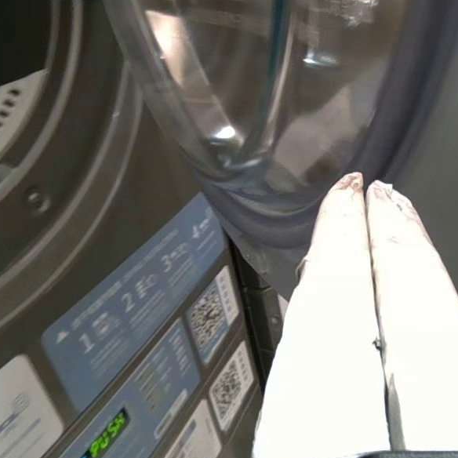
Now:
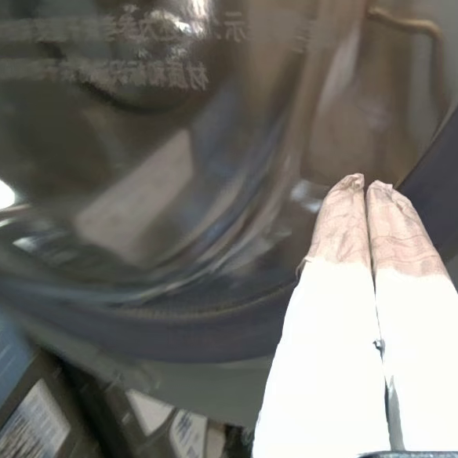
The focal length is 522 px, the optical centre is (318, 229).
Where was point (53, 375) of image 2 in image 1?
[236, 265]
